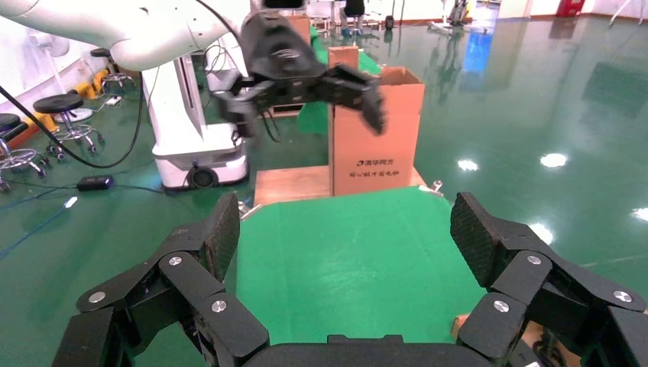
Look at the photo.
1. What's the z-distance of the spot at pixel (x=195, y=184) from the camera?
211 centimetres
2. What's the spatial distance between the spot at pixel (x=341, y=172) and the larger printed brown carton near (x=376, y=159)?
17 centimetres
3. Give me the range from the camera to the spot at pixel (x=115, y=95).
381 centimetres
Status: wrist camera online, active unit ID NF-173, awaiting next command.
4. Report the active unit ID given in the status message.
The active unit ID is NF-173.
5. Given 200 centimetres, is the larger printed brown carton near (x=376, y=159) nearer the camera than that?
yes
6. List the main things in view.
Gripper jaws, green work surface, cardboard box, white robot arm, black stools, cables
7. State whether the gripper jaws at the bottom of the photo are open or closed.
Open
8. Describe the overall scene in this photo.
A black gripper's open jaws frame a green work surface in a large room with a shiny green floor. Beyond the surface are a printed cardboard box and a white robot with an arm reaching across the view. Black stools stand on the left, and lights reflect off the floor on the right.
